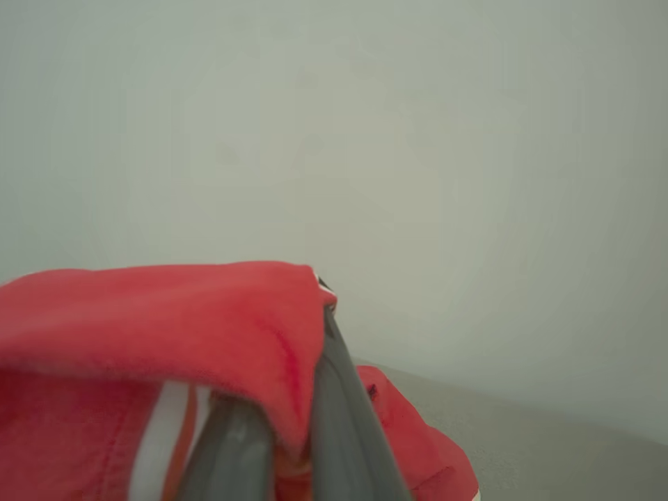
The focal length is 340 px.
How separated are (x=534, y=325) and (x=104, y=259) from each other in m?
0.891

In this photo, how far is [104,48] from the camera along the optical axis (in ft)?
1.883

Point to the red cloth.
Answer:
[137,347]

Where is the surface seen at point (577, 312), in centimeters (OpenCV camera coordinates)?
(47.8, 12.2, 68.4)

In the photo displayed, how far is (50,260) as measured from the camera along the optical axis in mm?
674

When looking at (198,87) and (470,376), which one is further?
(470,376)

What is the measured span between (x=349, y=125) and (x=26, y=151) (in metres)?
0.633

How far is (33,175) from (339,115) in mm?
618

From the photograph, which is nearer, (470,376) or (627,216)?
(627,216)

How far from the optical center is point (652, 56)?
0.553 meters

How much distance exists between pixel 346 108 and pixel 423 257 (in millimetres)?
301

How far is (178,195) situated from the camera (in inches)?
25.20

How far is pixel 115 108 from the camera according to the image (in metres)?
0.600

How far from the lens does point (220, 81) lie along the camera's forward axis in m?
0.587

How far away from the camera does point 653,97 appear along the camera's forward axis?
22.44 inches

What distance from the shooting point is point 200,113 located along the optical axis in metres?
0.602

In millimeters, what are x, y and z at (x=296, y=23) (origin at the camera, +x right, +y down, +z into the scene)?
(-60, -364, 559)
